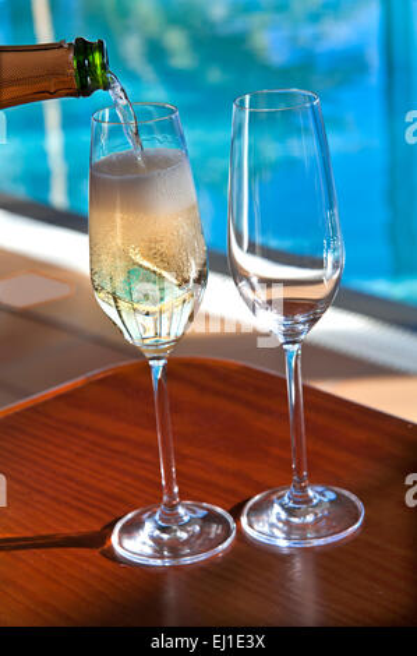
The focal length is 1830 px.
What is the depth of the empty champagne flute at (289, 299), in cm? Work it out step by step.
Edge pixels: (283, 88), (304, 546)
Actual span ≈ 23.2 cm
Apparent span = √((304 − 283)² + (546 − 88)²) = 458 px
Distance from the camera = focal length × actual span / apparent span = 1830 × 23.2 / 458 = 92.7 cm
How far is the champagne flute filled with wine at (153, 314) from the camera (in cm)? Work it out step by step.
Edge pixels: (136, 102), (176, 564)
Actual span ≈ 23.9 cm
Apparent span = √((176 − 136)² + (564 − 102)²) = 464 px
Distance from the camera = focal length × actual span / apparent span = 1830 × 23.9 / 464 = 94.3 cm
